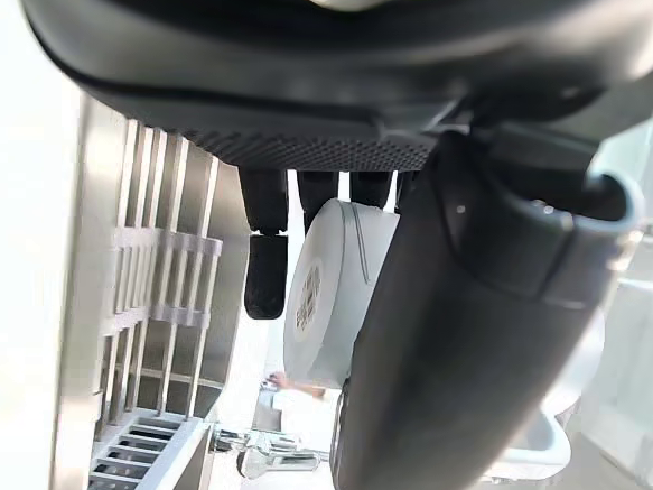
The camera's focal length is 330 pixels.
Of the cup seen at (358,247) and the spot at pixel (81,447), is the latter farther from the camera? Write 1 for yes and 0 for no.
1
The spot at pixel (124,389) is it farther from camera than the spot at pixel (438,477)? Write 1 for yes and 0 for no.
1
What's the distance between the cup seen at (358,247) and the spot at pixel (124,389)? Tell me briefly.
About 37.5 centimeters apart.
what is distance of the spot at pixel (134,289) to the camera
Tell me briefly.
It's roughly 33.6 centimeters from the lens.
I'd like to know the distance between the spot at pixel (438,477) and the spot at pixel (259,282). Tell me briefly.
It's about 10.5 centimeters.
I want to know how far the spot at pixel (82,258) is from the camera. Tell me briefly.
The depth is 13.5 centimeters.
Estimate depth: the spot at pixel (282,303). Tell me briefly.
14.7 centimeters or so.
